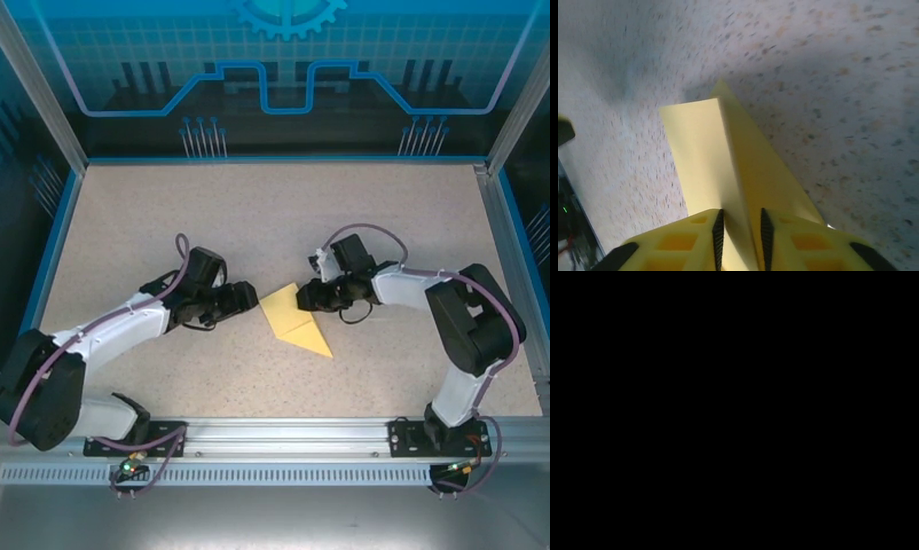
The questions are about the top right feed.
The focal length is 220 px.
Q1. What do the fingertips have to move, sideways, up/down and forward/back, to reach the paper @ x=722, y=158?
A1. 0.8 centimetres to the left, 2.7 centimetres up and 0.5 centimetres forward in the hand's frame.

